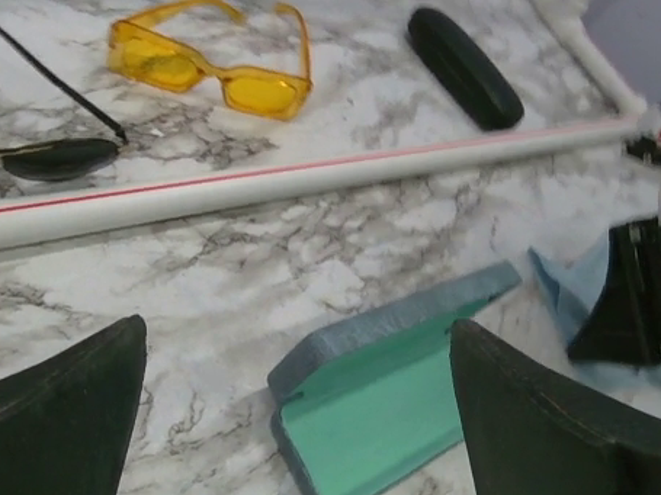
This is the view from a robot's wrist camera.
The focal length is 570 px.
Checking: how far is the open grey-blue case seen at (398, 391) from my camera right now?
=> Relative to the camera, the open grey-blue case seen at (398, 391) sits at a depth of 0.368 metres.
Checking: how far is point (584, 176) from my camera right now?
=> Relative to the camera, point (584, 176) sits at a depth of 0.620 metres.
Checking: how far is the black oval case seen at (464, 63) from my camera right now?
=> Relative to the camera, the black oval case seen at (464, 63) sits at a depth of 0.566 metres.
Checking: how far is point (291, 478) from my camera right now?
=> Relative to the camera, point (291, 478) sits at a depth of 0.307 metres.
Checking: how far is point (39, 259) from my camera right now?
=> Relative to the camera, point (39, 259) sits at a depth of 0.310 metres.
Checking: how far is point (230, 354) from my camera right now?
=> Relative to the camera, point (230, 354) sits at a depth of 0.330 metres.
